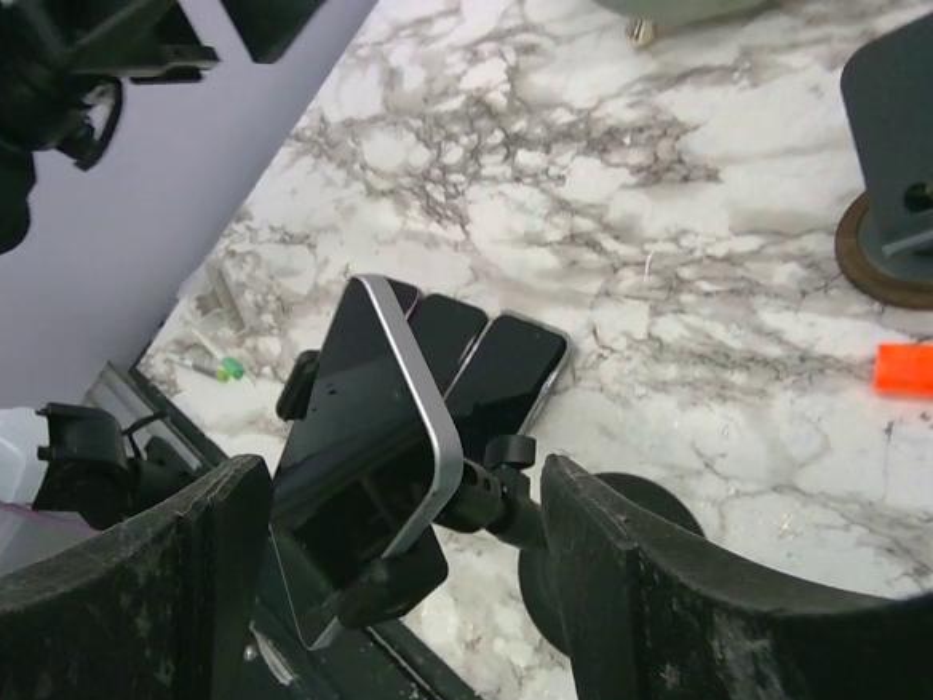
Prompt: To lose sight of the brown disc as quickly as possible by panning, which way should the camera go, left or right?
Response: left

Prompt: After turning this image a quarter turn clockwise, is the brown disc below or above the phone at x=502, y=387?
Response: below

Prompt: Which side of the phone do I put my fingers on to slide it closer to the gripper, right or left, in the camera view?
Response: right

